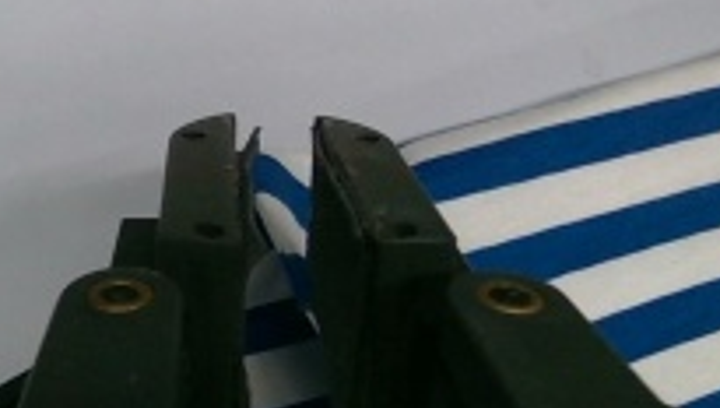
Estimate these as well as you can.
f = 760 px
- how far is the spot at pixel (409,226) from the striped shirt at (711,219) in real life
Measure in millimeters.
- 124 millimeters
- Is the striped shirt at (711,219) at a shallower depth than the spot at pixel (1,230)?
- no
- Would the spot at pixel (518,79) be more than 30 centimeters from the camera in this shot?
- no
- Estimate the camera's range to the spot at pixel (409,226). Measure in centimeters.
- 8.0 centimeters
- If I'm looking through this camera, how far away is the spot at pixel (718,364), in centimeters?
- 16.5 centimeters
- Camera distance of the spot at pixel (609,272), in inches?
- 6.4 inches
